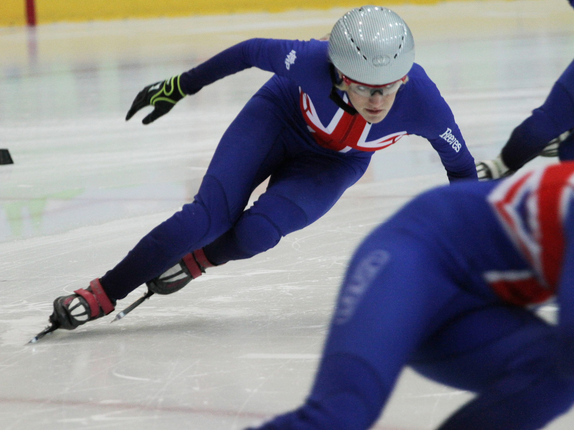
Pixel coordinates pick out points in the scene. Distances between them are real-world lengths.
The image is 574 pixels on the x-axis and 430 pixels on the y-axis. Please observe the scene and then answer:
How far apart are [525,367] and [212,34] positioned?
21490mm

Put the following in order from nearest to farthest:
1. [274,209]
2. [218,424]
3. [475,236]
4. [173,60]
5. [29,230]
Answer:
[475,236] < [218,424] < [274,209] < [29,230] < [173,60]

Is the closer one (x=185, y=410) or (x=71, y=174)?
(x=185, y=410)

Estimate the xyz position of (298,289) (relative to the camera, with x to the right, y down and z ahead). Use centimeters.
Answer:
(4, 25, 548)

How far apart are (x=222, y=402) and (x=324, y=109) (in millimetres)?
1325

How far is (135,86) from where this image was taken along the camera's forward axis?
14.9m

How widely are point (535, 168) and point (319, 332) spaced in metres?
2.30

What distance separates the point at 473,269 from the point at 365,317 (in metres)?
0.26

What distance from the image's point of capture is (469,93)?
42.9 ft

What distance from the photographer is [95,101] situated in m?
13.8

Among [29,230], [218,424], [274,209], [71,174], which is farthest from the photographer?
[71,174]

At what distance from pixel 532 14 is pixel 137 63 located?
11573 millimetres

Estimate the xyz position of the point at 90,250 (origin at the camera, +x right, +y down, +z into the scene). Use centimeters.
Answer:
(-79, 14, 645)

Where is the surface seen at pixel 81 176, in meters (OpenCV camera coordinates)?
(-1.15, -0.22, 9.05)

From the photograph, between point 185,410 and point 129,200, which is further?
point 129,200

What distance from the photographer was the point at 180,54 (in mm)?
19125

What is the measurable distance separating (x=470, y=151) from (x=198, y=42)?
12897 mm

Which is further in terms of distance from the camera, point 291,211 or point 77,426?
point 291,211

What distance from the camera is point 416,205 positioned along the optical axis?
8.46 feet

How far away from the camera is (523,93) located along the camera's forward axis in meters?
12.8

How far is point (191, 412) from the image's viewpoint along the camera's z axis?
378 cm

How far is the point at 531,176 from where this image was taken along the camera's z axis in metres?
2.46

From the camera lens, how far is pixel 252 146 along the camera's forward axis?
4.98 m
